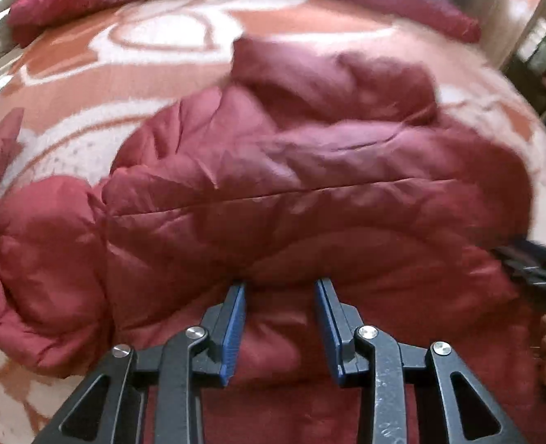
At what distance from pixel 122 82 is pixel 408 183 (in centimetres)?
35.2

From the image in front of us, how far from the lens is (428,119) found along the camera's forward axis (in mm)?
230

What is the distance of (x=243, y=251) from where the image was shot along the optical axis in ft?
0.365

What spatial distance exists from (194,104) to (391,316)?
21.7cm

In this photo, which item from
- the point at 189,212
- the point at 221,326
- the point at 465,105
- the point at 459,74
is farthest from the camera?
the point at 459,74

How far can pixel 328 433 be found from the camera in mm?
95

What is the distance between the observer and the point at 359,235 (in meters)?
0.113

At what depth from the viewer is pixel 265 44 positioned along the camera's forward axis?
0.745ft

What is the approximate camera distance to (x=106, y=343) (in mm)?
113

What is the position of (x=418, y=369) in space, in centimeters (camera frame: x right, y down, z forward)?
(4.7, 4.8, 6.2)

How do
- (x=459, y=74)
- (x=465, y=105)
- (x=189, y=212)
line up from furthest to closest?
1. (x=459, y=74)
2. (x=465, y=105)
3. (x=189, y=212)

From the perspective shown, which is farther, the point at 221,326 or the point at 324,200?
the point at 324,200

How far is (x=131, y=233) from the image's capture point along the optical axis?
107mm

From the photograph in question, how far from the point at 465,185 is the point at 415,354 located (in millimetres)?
114

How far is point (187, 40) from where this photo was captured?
312 millimetres

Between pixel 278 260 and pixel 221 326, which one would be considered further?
pixel 278 260

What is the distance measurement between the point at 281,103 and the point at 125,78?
23.7cm

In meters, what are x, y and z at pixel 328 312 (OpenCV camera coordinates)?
(0.021, 0.035, 0.091)

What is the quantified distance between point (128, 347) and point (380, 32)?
64.4 centimetres

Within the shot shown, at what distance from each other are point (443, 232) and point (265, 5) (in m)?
0.579

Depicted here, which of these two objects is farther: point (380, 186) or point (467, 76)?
point (467, 76)

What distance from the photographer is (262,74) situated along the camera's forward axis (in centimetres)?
21.3

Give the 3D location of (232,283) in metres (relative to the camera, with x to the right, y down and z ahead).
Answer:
(-0.019, 0.028, 0.114)
